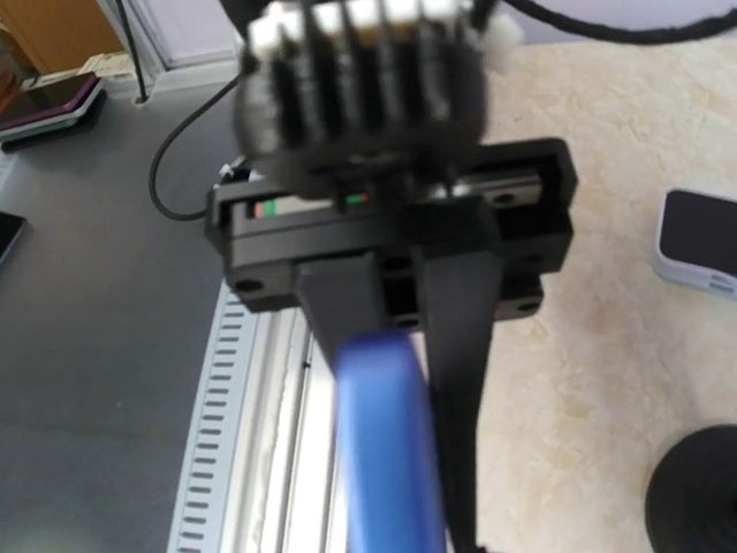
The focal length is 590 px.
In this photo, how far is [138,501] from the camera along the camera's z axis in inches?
15.79

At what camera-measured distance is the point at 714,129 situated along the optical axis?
0.471 meters

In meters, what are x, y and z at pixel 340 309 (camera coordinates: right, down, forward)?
(-0.005, 0.007, 0.136)

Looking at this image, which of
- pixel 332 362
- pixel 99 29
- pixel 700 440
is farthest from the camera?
pixel 99 29

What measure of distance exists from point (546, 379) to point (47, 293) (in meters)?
0.456

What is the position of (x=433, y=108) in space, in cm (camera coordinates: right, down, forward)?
(0.9, -2.1, 7.1)

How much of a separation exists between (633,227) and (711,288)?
0.078 metres

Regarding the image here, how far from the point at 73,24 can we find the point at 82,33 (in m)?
0.029

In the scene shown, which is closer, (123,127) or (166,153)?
(166,153)

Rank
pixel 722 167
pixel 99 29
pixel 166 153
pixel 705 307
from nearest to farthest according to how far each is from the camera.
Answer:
pixel 705 307, pixel 722 167, pixel 166 153, pixel 99 29

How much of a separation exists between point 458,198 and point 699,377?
1.028ft

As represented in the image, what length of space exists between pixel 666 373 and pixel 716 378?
3.6 centimetres

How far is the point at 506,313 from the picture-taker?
18.7cm

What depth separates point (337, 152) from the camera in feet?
0.257

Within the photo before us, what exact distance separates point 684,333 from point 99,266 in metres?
0.503

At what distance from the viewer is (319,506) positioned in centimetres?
37.6

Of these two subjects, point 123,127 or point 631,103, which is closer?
point 631,103

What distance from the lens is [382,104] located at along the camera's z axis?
0.073 m

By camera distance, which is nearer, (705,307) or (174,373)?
(705,307)

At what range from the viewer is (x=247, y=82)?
7.4 cm

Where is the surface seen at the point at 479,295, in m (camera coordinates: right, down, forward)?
(0.027, 0.004, 0.135)

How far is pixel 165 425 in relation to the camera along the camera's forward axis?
430mm

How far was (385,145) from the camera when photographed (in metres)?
0.078
